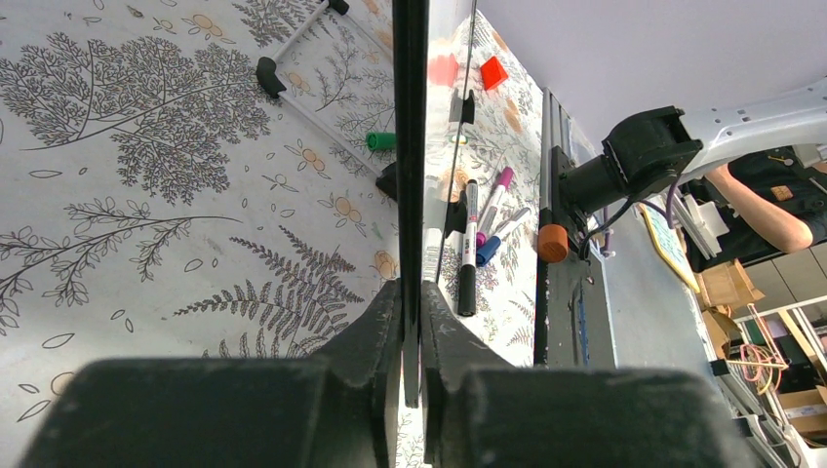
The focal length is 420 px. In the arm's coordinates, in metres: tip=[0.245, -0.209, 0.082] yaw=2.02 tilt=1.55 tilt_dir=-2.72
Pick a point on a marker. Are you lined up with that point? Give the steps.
Marker: pixel (469, 257)
Spot straight below the gripper: (300, 352)
Gap right in the image ≈ 0.117 m
Gap up in the image ≈ 0.105 m
Image right, in the arm's axes = (cos(yaw), sin(yaw)) = (cos(2.02), sin(2.02)) = (-0.434, 0.901)
Image up, in the arm's axes = (-sin(yaw), cos(yaw)) = (-0.901, -0.434)
Move = gap right × image right + gap up × image up = 0.117 × (-0.434, 0.901) + 0.105 × (-0.901, -0.434) = (-0.145, 0.060) m
New position = tip + move = (0.245, -0.209) + (-0.145, 0.060) = (0.100, -0.149) m
Distance to move = √((-0.145)² + 0.060²) = 0.157 m
Lined up (within 0.02 m)? 0.157 ≥ 0.02, so no
